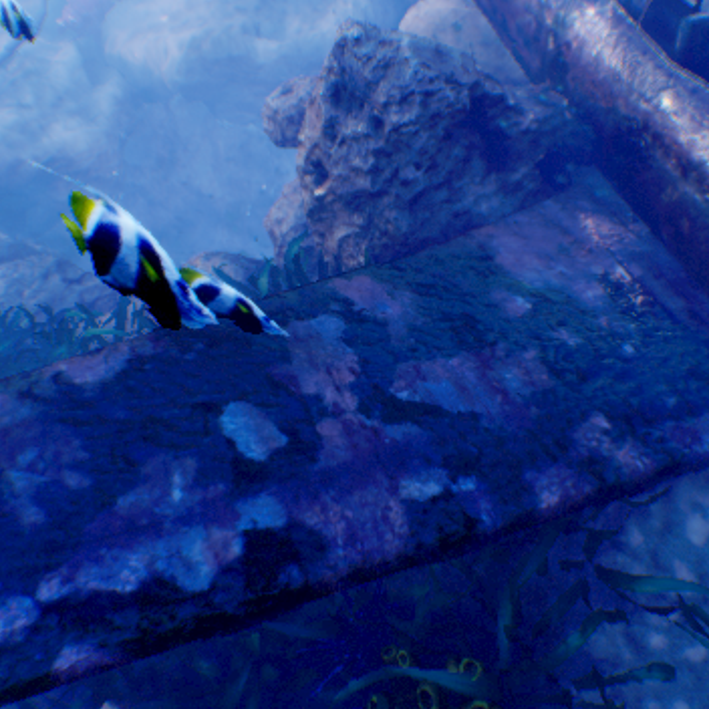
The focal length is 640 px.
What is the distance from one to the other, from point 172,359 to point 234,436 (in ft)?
2.35

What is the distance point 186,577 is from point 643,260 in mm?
4337

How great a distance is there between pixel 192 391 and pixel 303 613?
5.70 ft

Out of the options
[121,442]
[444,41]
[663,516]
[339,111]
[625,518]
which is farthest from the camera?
[444,41]

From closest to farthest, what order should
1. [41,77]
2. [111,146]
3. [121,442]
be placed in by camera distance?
[121,442] < [111,146] < [41,77]

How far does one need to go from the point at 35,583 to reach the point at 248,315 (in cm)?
153

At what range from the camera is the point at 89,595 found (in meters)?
2.92

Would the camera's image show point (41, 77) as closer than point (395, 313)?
No

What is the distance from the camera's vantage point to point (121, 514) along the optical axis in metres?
3.26

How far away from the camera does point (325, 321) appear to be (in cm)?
455

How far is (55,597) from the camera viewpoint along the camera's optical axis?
2.89 meters

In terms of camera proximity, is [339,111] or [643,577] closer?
[643,577]

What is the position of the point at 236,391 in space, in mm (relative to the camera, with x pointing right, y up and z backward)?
(-722, -225, -3995)

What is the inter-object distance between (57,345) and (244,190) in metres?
10.7

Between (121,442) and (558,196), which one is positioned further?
(558,196)

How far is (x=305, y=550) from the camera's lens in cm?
325

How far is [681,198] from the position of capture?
4.89 meters

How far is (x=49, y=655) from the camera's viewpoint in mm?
2703

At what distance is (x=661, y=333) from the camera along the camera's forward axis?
482 centimetres

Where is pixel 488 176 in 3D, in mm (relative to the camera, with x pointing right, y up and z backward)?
(1222, 1625, -5792)

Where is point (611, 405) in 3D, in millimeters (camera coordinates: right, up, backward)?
(1738, -342, -4329)

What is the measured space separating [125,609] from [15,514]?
2.55ft

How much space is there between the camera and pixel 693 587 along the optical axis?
148 inches
